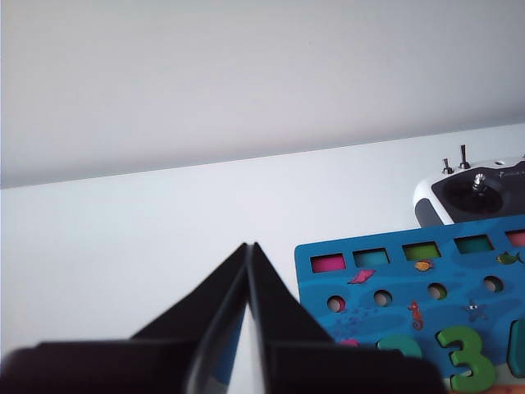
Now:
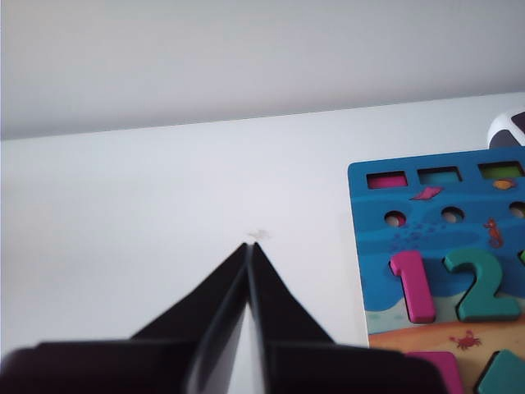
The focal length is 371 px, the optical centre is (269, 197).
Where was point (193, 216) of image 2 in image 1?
[152, 285]
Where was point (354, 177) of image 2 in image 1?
[300, 261]
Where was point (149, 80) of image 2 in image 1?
[97, 133]
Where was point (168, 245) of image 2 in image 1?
[129, 321]
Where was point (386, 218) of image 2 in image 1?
[329, 303]
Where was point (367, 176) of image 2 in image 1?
[311, 259]
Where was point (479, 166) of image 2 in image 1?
[403, 247]
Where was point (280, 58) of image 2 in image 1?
[227, 110]
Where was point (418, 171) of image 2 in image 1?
[354, 253]
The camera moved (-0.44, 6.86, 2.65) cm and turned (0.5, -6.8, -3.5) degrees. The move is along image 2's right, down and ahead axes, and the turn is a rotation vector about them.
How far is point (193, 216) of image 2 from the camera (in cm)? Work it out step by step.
Match in image 1: (152, 285)
Lens distortion: small
Corrected for the turn = (152, 285) rotated by (-0.5, 6.8, 3.5) degrees = (194, 280)
Disparity in y = 280 - 216 = 64 px
Pixels from centre = 280 - 197 = 83 px
Depth = (focal length * move down - pixels from centre * move ahead) / disparity = (371 * 6.86 - 83 * 2.65) / 64 = (2545.06 - 219.95) / 64 = 2325.11 / 64 = 36.3 cm
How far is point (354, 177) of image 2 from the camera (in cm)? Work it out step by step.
Match in image 1: (300, 261)
Lens distortion: small
Corrected for the turn = (300, 261) rotated by (-0.5, 6.8, 3.5) degrees = (341, 269)
Disparity in y = 269 - 177 = 92 px
Pixels from centre = 269 - 197 = 72 px
Depth = (focal length * move down - pixels from centre * move ahead) / disparity = (371 * 6.86 - 72 * 2.65) / 92 = (2545.06 - 190.8) / 92 = 2354.26 / 92 = 25.6 cm
